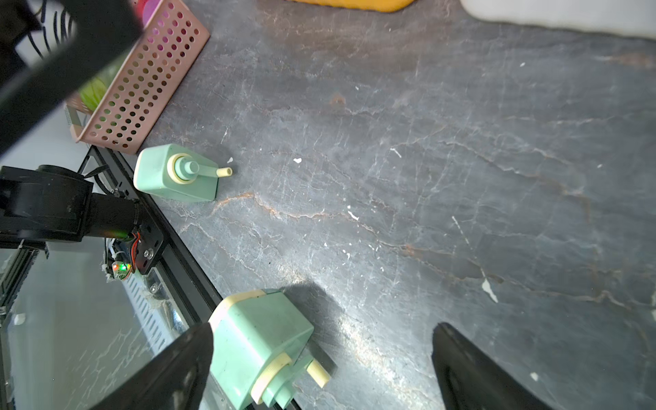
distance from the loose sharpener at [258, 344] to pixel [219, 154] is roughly 27 cm
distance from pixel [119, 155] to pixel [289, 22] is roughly 44 cm
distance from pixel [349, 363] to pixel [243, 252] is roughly 17 cm
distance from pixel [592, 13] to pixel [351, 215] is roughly 23 cm
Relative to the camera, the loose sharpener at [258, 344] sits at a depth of 17 cm.
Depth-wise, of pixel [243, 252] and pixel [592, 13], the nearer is pixel [592, 13].
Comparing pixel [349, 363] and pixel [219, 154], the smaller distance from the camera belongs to pixel [349, 363].
